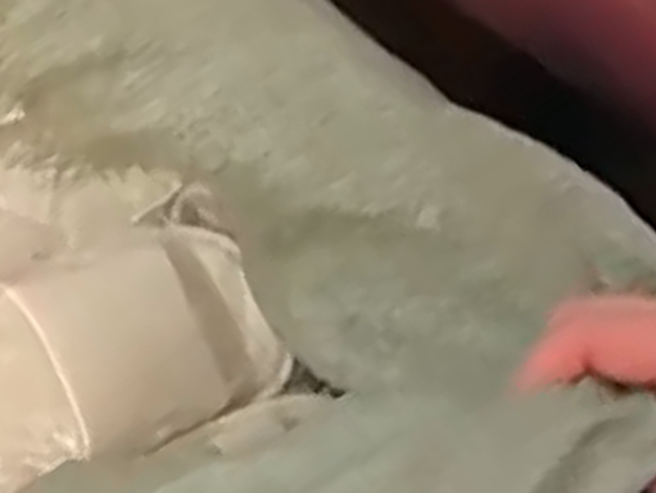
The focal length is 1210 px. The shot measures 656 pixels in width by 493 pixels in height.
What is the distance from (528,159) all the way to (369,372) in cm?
10.9

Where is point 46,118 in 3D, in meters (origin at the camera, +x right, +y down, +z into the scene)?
(-0.130, -0.059, 0.552)

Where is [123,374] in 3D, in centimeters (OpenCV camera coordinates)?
(-10.1, 6.3, 59.3)

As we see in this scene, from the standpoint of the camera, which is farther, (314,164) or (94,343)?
(94,343)

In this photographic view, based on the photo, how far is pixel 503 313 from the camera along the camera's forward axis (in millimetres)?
507

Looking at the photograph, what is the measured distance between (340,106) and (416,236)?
6.2 centimetres

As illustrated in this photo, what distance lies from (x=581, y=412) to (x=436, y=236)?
0.14 metres

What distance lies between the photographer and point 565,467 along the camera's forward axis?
1.228 feet

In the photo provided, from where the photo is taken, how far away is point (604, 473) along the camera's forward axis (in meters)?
0.38

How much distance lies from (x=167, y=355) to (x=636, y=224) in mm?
238

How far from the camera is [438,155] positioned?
0.51 m

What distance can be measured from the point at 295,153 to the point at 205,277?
0.496ft

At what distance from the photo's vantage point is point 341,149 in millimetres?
511

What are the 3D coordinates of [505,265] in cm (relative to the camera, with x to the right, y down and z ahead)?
(7.0, 0.7, 50.6)

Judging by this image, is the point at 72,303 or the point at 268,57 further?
the point at 72,303

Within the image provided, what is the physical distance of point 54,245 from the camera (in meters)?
0.66

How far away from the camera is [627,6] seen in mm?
530

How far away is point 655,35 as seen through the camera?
53.2cm

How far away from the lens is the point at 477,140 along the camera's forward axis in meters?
0.52

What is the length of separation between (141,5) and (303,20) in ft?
0.23
